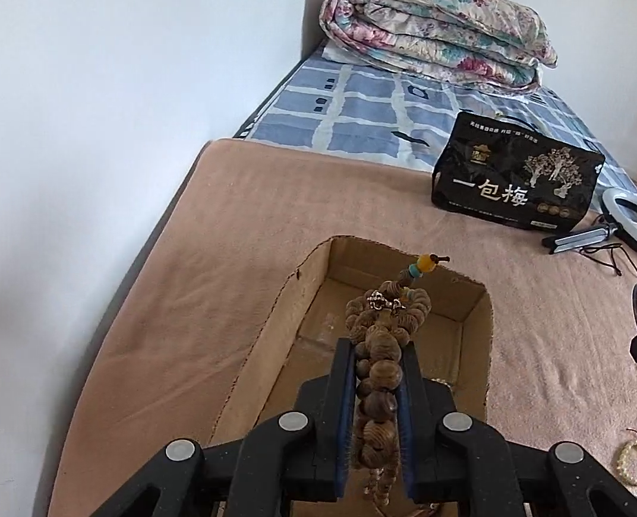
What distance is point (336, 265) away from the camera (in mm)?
372

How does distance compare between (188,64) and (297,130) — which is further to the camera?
(297,130)

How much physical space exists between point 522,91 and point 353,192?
0.872 metres

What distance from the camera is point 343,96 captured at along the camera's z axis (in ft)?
2.647

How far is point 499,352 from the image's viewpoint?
1.113 ft

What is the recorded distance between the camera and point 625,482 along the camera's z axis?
220 mm

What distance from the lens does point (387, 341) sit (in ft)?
0.360

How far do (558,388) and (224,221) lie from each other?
42.8 cm

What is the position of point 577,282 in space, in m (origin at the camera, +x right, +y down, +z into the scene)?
(0.360, 0.034, 0.420)

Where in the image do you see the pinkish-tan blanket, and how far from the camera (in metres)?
[551,346], 0.343 metres

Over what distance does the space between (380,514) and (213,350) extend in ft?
0.657

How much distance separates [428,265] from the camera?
132 mm

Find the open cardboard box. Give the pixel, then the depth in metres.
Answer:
[276,352], 0.298 metres

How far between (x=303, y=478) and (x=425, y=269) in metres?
0.091

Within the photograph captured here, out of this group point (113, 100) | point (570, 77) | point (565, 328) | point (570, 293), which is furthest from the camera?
point (570, 77)

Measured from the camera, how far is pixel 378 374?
10.4cm

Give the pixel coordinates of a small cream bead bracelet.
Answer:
(635, 460)

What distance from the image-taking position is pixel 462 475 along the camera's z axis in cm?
5.9

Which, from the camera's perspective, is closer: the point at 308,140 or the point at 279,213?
the point at 279,213

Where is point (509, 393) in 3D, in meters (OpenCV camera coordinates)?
(0.183, 0.134, 0.307)
